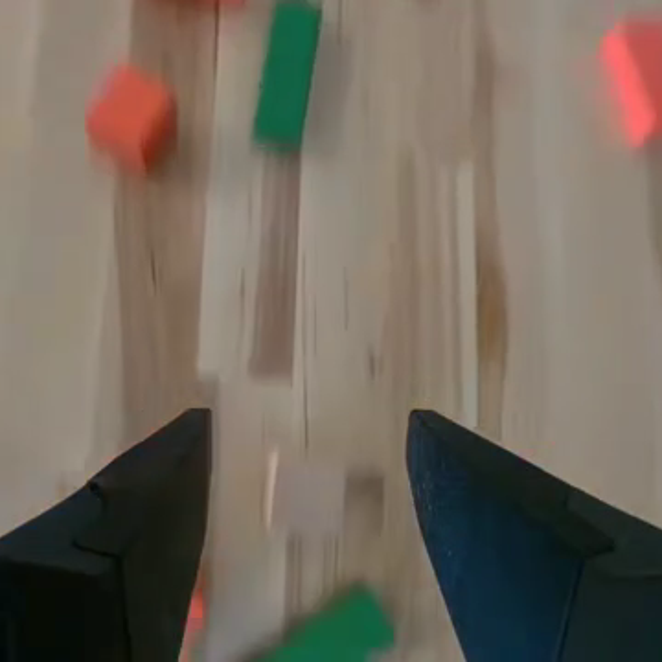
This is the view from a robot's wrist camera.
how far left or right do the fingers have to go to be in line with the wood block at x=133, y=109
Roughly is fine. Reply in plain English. The TCP must translate sideways to align with the wood block at x=133, y=109, by 3 inches to the left.
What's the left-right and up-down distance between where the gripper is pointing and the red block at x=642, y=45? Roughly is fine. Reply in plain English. You point straight at the red block at x=642, y=45 after moving 7 inches to the right and 4 inches up.
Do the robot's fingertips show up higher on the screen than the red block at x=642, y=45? No.
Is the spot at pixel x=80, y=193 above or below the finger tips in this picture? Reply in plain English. In the picture, the spot at pixel x=80, y=193 is above the finger tips.
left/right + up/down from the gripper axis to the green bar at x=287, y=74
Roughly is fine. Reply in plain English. To face the green bar at x=287, y=74 head-on, the hand should translate 0 inches to the left and 3 inches up.
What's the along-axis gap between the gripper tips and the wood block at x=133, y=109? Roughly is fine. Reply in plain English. The forward offset of the wood block at x=133, y=109 from the gripper's fingertips along the gripper's axis is 7 inches.
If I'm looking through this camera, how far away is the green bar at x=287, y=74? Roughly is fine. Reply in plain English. The estimated depth of the green bar at x=287, y=74 from the camera is 11 inches.
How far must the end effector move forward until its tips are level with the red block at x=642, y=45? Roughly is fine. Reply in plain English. Along where the gripper points, the separation between its tips and the red block at x=642, y=45 is 10 inches.
